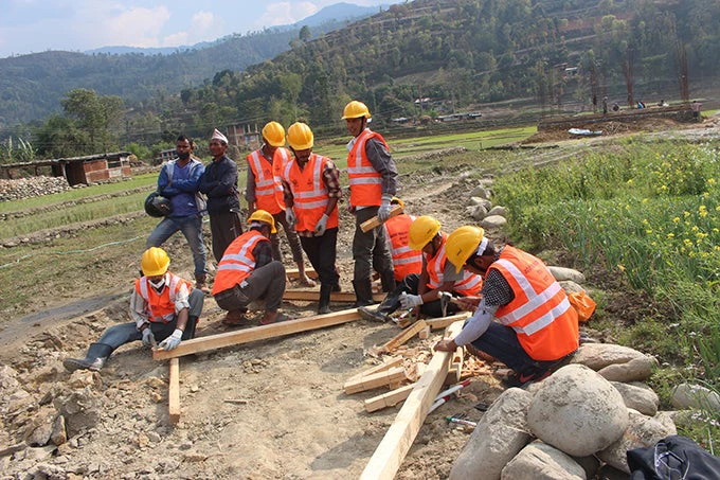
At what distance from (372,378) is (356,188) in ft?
7.60

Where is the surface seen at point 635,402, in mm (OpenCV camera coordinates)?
(1545, 907, 3396)

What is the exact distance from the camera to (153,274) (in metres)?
5.48

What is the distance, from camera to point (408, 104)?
66750mm

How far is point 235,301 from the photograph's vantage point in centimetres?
583

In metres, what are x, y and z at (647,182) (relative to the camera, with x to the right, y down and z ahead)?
(3.80, -0.76, 8.01)

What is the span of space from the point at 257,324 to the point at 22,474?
8.48 ft

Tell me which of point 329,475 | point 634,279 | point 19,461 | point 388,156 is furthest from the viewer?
point 388,156

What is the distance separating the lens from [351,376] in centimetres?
486

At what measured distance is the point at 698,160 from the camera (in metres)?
7.64

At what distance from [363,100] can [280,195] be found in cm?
7287

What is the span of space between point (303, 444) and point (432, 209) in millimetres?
8044

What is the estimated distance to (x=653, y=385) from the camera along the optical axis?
150 inches

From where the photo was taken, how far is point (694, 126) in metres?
22.0

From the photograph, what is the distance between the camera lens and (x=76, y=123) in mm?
61594

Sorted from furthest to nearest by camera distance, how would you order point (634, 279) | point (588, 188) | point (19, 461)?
point (588, 188) → point (634, 279) → point (19, 461)

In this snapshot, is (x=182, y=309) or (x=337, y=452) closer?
(x=337, y=452)

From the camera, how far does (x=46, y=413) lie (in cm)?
495

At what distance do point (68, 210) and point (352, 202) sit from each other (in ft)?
48.6

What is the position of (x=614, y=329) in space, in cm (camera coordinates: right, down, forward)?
(200, 70, 475)

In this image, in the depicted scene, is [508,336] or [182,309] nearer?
[508,336]

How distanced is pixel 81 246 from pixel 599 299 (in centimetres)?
988

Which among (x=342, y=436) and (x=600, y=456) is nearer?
(x=600, y=456)
